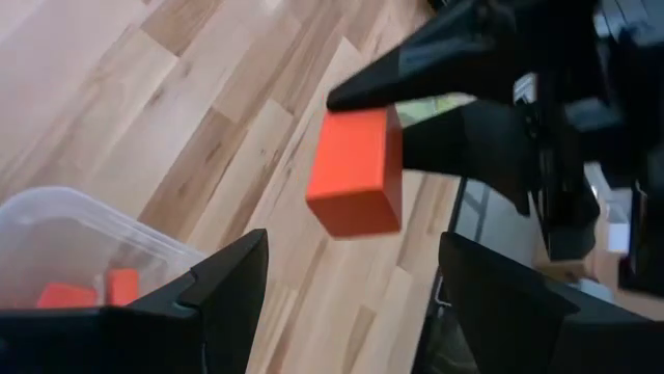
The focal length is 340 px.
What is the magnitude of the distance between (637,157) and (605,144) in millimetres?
12

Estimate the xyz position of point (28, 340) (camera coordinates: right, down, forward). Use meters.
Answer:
(-0.032, 0.016, 0.035)

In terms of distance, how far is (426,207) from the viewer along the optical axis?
523 mm

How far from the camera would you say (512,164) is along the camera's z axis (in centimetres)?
14.4

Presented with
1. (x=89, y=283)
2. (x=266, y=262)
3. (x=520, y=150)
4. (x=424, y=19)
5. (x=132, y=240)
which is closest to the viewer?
(x=266, y=262)

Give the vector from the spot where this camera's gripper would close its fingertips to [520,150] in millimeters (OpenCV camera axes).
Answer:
(72, -37, 37)

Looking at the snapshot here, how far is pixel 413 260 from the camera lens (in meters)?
0.493

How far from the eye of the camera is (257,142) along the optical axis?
1.147 ft

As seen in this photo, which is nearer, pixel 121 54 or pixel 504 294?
pixel 504 294

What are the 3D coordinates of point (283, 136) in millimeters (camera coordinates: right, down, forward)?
(-56, -59, 371)

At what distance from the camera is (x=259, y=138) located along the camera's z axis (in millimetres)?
352

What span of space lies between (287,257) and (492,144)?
0.853 ft

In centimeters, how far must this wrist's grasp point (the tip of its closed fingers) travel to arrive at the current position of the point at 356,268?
32.3

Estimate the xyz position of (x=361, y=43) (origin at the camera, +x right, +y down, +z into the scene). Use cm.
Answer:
(3.7, -20.2, 46.0)

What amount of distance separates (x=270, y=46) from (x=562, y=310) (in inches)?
14.71

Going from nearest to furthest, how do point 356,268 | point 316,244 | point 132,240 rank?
1. point 132,240
2. point 316,244
3. point 356,268

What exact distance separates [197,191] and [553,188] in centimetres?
27.4

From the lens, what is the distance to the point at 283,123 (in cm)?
37.2

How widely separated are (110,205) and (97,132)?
2.29 inches

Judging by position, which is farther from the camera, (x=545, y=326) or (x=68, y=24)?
(x=68, y=24)

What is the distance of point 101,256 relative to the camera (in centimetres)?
25.7

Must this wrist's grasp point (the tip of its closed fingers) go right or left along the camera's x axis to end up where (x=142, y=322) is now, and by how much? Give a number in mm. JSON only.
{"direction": "left", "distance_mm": 37}

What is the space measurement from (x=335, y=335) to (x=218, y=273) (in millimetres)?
355

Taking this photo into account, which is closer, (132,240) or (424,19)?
(132,240)

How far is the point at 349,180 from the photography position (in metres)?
0.123

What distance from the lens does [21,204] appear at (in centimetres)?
17.2

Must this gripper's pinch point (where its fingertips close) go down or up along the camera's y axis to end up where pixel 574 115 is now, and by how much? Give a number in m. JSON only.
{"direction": "up", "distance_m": 0.045}
